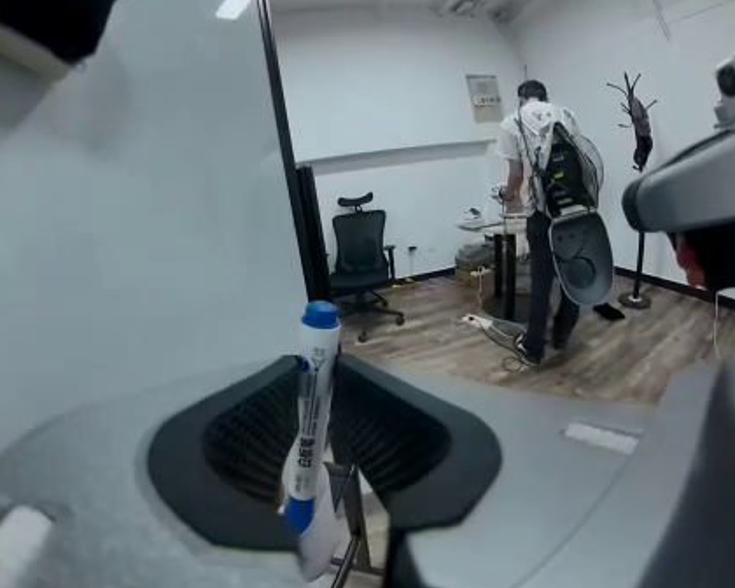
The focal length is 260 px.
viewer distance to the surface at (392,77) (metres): 2.23
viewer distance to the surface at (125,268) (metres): 0.09
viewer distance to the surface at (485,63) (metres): 2.38
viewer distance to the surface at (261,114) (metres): 0.19
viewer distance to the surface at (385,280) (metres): 2.30
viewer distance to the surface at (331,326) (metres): 0.12
